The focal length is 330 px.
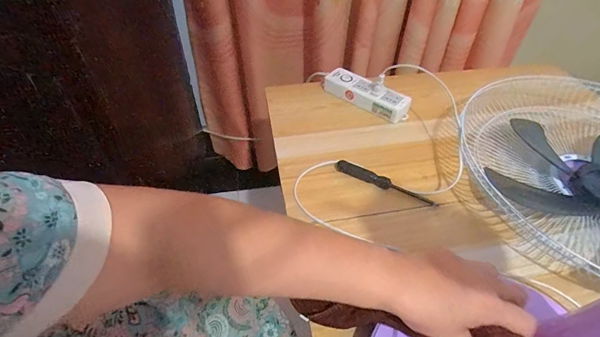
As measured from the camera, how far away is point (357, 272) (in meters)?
0.28

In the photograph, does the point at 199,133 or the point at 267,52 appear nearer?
the point at 267,52

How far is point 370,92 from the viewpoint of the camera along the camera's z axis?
0.62m

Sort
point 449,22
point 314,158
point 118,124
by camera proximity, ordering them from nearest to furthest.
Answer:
point 314,158 < point 449,22 < point 118,124

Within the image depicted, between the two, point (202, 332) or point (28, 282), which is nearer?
point (28, 282)

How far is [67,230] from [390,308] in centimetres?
24.4

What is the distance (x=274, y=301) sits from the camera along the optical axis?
0.50m

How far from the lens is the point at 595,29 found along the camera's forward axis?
1.34m

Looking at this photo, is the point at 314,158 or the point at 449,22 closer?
the point at 314,158

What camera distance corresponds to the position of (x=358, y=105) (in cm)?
63.6

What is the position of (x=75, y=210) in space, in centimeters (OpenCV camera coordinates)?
(-14.2, 2.6, 21.4)

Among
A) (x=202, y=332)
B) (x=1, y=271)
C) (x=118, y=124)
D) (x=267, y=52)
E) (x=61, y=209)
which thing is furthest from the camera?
(x=118, y=124)

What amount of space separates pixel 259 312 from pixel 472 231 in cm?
33.0

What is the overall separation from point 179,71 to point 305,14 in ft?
1.25

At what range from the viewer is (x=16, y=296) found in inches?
7.39

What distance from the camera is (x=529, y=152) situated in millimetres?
542

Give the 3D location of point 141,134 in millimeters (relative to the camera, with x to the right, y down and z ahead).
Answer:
(-504, -110, 1070)

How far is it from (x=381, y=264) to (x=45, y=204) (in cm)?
25.0

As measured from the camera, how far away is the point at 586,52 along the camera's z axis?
1395 mm

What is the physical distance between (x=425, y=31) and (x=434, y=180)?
0.48 m

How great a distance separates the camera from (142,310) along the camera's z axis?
0.42 m

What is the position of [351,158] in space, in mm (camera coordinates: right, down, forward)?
(86, -18, 551)

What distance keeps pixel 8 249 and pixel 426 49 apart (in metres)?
0.91
